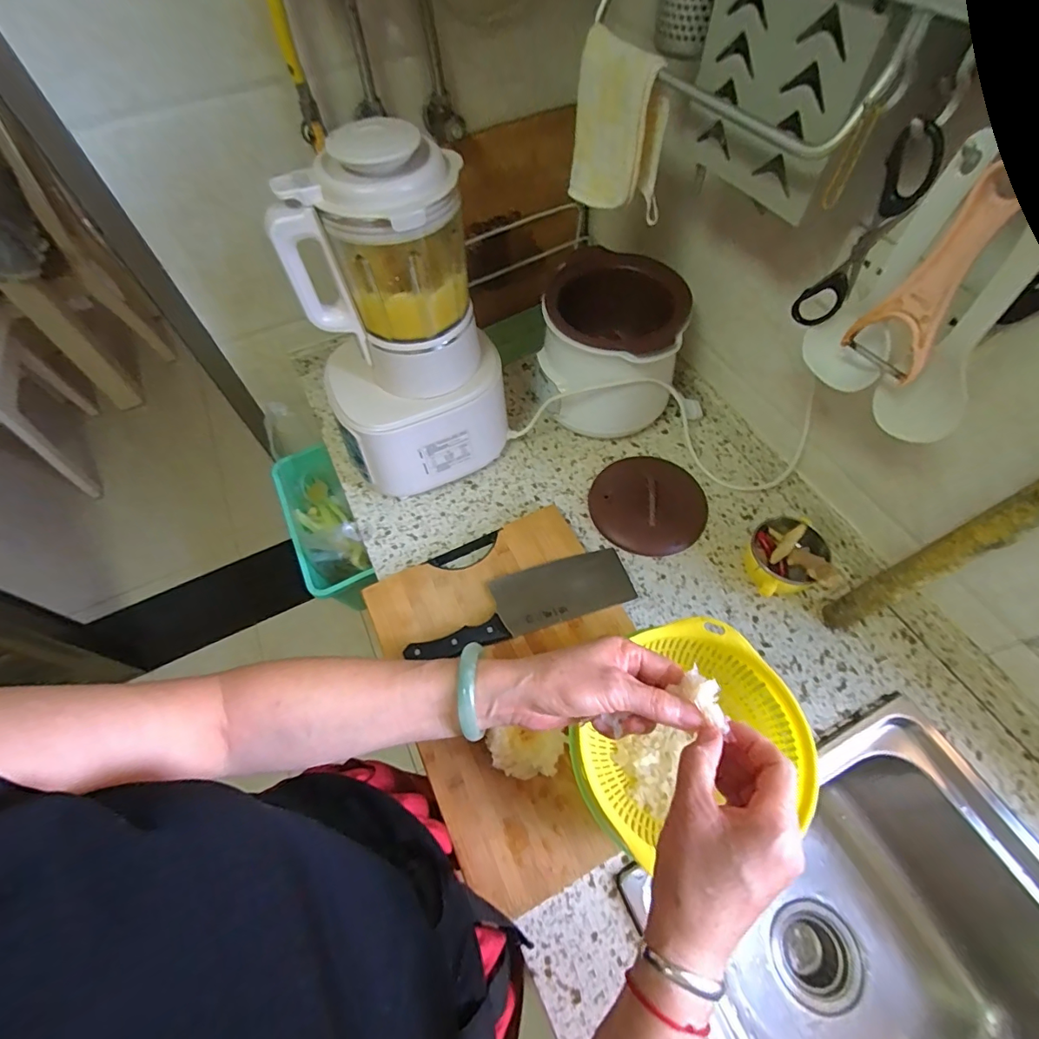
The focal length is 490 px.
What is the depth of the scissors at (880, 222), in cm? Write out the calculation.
Opposite edges: (936, 120), (805, 327)
True span parallel to the image plane ≈ 18.9 cm
Span in the image = √((936 - 805)² + (327 - 120)²) = 245 px
Depth = focal length × true span / span in the image = 490 × 18.9 / 245 = 37.8 cm
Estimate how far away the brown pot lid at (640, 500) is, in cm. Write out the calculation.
Opposite edges: (587, 506), (708, 506)
True span parallel to the image plane ≈ 17.6 cm
Span in the image = 708 - 587 = 121 px
Depth = focal length × true span / span in the image = 490 × 17.6 / 121 = 71.3 cm
